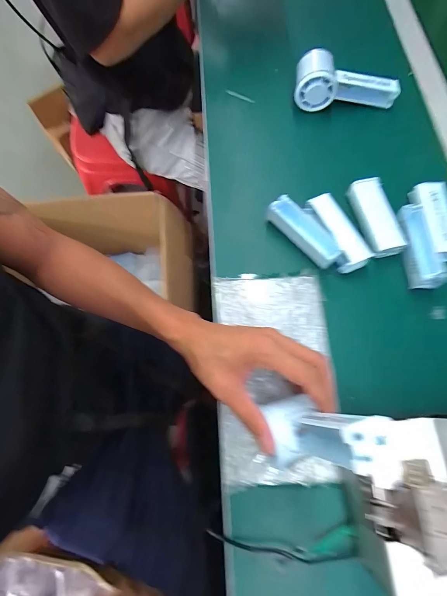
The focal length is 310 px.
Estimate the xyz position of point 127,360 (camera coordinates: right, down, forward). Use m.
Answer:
(-0.160, 0.104, 0.510)

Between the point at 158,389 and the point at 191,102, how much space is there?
0.716 metres

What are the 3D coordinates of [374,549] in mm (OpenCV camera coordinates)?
(137, 229, 277)

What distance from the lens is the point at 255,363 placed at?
0.893ft

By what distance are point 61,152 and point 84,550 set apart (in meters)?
1.313

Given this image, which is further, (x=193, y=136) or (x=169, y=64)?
(x=193, y=136)

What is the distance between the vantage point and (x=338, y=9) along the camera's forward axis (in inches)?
25.63

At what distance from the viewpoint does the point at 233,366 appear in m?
0.278

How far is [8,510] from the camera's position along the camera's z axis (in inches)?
10.83

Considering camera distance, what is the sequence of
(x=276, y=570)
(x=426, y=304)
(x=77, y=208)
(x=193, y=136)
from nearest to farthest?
(x=276, y=570), (x=426, y=304), (x=193, y=136), (x=77, y=208)

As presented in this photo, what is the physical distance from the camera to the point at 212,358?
28.8cm

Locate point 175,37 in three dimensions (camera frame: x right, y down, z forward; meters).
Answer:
(-0.093, -0.508, 0.596)

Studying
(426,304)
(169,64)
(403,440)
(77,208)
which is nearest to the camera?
(403,440)

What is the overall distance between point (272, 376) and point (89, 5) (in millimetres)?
493

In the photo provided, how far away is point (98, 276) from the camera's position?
356mm

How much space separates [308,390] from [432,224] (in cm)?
27.8

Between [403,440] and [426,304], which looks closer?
[403,440]

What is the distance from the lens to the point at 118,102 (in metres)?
0.618

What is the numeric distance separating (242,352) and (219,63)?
622 mm

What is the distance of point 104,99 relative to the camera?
0.630 meters

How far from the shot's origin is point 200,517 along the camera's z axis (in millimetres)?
495

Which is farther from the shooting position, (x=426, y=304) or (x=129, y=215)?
(x=129, y=215)

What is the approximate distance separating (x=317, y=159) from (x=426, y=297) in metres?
0.322
